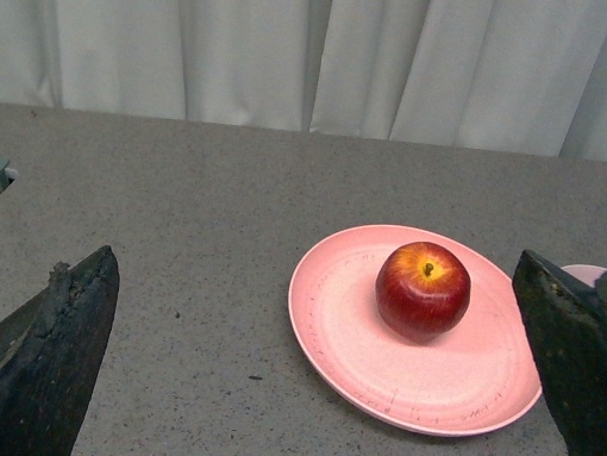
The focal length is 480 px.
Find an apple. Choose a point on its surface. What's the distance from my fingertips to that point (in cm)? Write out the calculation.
Where the fingertips would meet: pixel (316, 264), depth ≈ 10.2 cm
Apple: pixel (424, 282), depth ≈ 39.1 cm
Ahead = object depth - fingertip depth = 39.1 - 10.2 = 28.9 cm
Right of the fingertips ≈ 11.8 cm
Down from the fingertips ≈ 6.8 cm
Distance = sqrt(ahead^2 + right^2 + down^2) = sqrt(28.9^2 + 11.8^2 + 6.8^2) = 31.9 cm
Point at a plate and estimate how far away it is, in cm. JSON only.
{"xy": [468, 383], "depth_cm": 39.1}
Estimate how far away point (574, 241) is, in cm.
57.0
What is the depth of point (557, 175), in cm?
69.2
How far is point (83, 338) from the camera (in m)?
0.083
